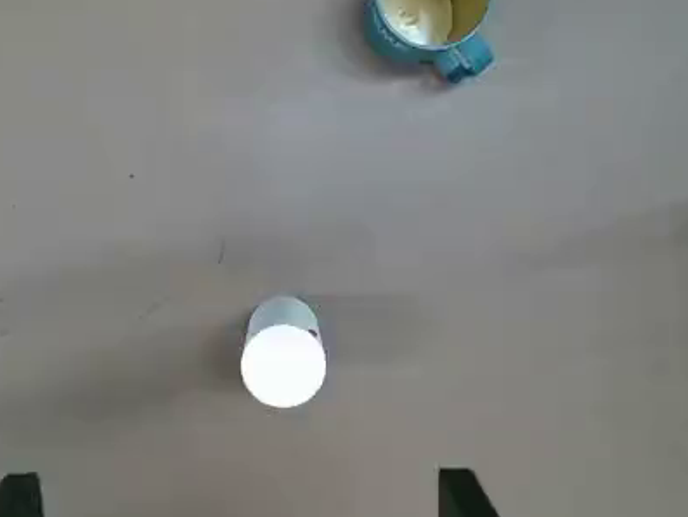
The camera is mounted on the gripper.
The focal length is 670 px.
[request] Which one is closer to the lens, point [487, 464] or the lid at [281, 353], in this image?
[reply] The lid at [281, 353], it seems.
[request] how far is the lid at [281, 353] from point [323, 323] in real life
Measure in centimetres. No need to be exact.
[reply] Looks like 13cm.
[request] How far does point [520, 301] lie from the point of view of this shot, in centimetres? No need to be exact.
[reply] Somewhere near 58cm.
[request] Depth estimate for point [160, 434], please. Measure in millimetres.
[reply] Around 568mm.
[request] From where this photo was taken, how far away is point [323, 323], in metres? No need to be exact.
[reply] Around 0.57m.
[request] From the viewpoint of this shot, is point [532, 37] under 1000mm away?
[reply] yes
